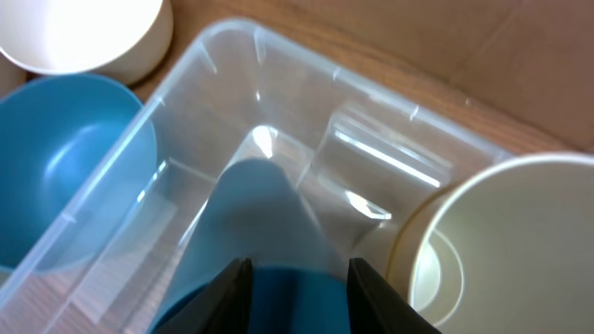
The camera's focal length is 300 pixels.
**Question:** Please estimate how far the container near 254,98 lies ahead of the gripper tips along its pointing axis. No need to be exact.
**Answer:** 19 cm

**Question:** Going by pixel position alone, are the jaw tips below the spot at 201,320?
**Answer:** No

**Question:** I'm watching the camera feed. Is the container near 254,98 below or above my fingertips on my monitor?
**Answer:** Above

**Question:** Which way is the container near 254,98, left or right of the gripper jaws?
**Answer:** Left

